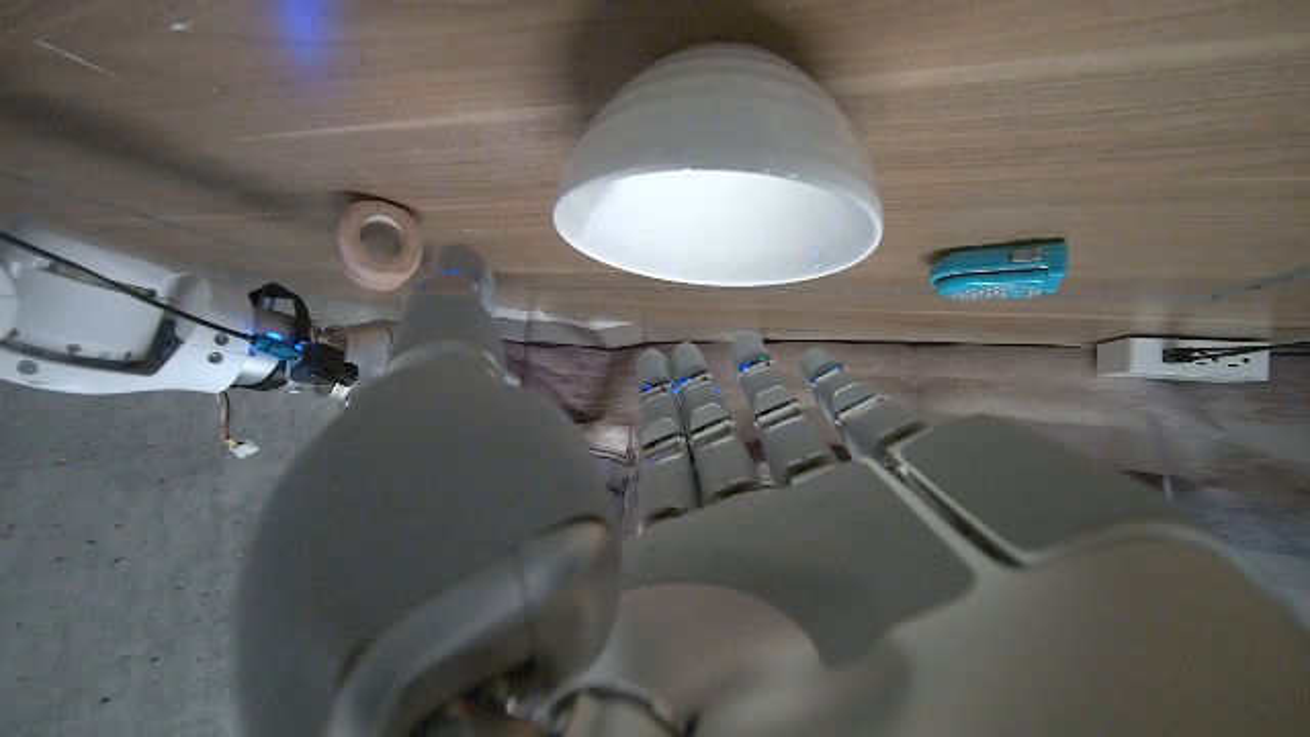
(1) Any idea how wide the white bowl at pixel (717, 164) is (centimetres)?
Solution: 10.5 centimetres.
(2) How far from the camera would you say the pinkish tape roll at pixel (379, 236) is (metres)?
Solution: 0.384 metres.
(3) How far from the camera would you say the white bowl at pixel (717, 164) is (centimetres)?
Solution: 13.7 centimetres.
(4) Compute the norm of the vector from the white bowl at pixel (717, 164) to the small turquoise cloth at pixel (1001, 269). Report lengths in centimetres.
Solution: 31.5 centimetres.
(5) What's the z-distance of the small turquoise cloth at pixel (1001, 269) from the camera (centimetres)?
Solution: 34.0 centimetres.
